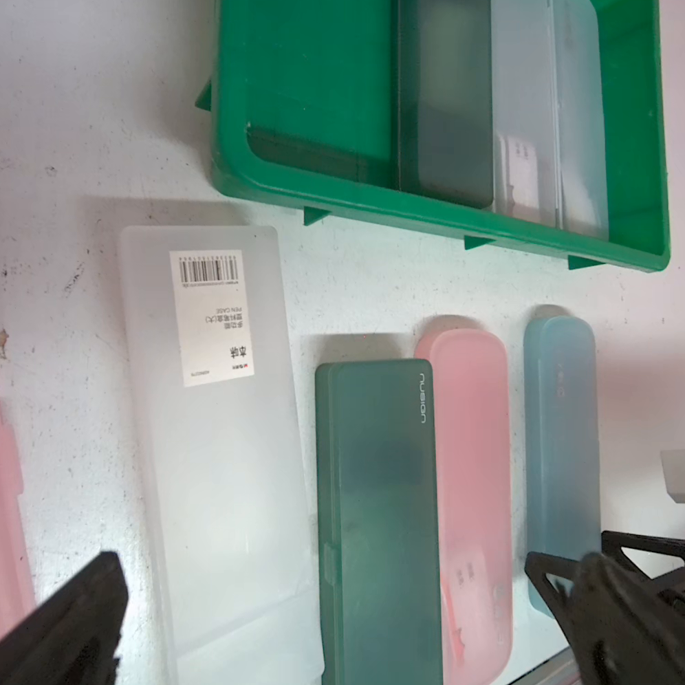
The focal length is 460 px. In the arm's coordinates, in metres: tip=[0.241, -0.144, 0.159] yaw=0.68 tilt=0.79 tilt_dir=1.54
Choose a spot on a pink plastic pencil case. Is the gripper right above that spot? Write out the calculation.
Pink plastic pencil case: at (465, 352)
Spot straight below the gripper: (188, 472)
Offset right in the image ≈ 0.178 m
Offset up in the image ≈ 0.052 m
Image right, in the arm's axes = (cos(yaw), sin(yaw)) = (cos(0.68), sin(0.68)) = (0.778, 0.629)
Image up, in the arm's axes = (-sin(yaw), cos(yaw)) = (-0.629, 0.778)
Move = offset right × image right + offset up × image up = 0.178 × (0.778, 0.629) + 0.052 × (-0.629, 0.778) = (0.106, 0.152) m
Goal = tip + move = (0.241, -0.144) + (0.106, 0.152) = (0.347, 0.008) m
Distance to move = √(0.106² + 0.152²) = 0.185 m
Lined up (within 0.02 m)? 0.185 ≥ 0.02, so no
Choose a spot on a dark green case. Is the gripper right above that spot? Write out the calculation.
Dark green case: at (382, 684)
Spot straight below the gripper: (188, 472)
Offset right in the image ≈ 0.109 m
Offset up in the image ≈ -0.119 m
Image right, in the arm's axes = (cos(yaw), sin(yaw)) = (cos(0.68), sin(0.68)) = (0.778, 0.629)
Image up, in the arm's axes = (-sin(yaw), cos(yaw)) = (-0.629, 0.778)
Move = offset right × image right + offset up × image up = 0.109 × (0.778, 0.629) + (-0.119) × (-0.629, 0.778) = (0.160, -0.024) m
Goal = tip + move = (0.241, -0.144) + (0.160, -0.024) = (0.401, -0.168) m
Distance to move = √(0.160² + (-0.024)²) = 0.162 m
Lined up (within 0.02 m)? 0.162 ≥ 0.02, so no
